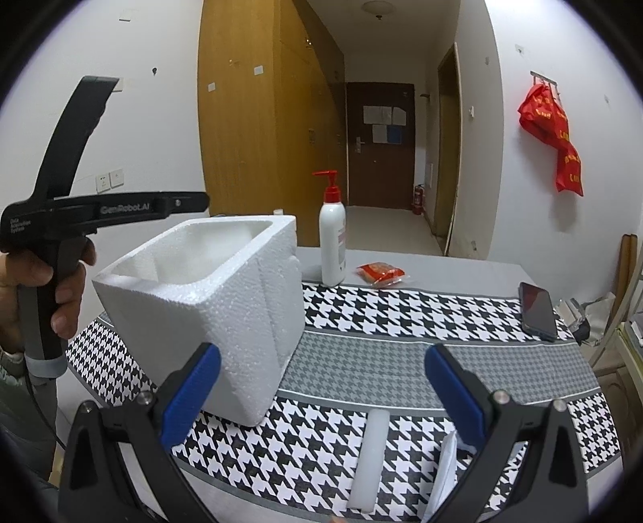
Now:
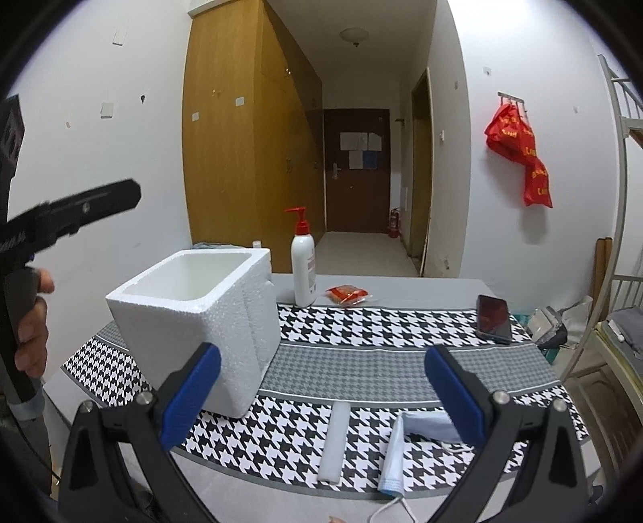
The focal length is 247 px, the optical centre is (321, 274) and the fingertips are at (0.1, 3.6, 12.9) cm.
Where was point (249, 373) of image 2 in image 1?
[266, 373]
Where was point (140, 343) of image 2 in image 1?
[133, 336]
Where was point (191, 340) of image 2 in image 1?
[190, 336]
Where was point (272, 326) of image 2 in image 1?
[295, 312]
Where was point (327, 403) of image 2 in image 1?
[361, 410]
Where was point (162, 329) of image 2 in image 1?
[153, 321]
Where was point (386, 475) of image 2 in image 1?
[435, 504]
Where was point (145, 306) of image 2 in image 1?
[131, 292]
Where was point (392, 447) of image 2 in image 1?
[444, 470]
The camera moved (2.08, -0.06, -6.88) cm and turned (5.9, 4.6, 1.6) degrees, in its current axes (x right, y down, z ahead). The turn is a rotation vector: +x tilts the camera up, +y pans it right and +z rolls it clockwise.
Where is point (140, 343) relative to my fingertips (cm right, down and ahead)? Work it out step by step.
In image 1: (133, 336)
Lens distortion: noticeable, but triangulation still works here
Corrected for the turn = (133, 336) rotated by (-5.9, -4.6, -1.6) degrees = (94, 375)
Parallax in x = 94 − 140 = -46 px
Pixels from centre = 94 − 321 = -227 px
Depth = (focal length × move right − pixels from centre × move ahead) / parallax = (247 × 2.08 − (-227) × (-6.88)) / (-46) = (513.76 − 1561.76) / (-46) = -1048 / (-46) = 22.8 cm
Right of the camera ≈ -21.8 cm
Down from the camera ≈ 8.3 cm
From the fingertips = (right, down, depth) − fingertips = (-21.8, 8.3, 22.8) − (0.1, 3.6, 12.9) = (-21.9, 4.7, 9.9) cm
Between the fingers? no
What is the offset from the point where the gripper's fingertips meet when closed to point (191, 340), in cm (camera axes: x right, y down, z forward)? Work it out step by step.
In image 1: (190, 336)
Lens distortion: noticeable, but triangulation still works here
Corrected for the turn = (190, 336) rotated by (-5.9, -4.6, -1.6) degrees = (161, 372)
Parallax in y = 372 − 340 = 32 px
Pixels from centre = 372 − 274 = 98 px
Depth = (focal length × move down − pixels from centre × move ahead) / parallax = (247 × (-0.06) − 98 × (-6.88)) / 32 = (-14.82 − (-674.24)) / 32 = 659.42 / 32 = 20.6 cm
Right of the camera ≈ -12.5 cm
Down from the camera ≈ 6.3 cm
From the fingertips = (right, down, depth) − fingertips = (-12.5, 6.3, 20.6) − (0.1, 3.6, 12.9) = (-12.6, 2.7, 7.7) cm
Between the fingers? no
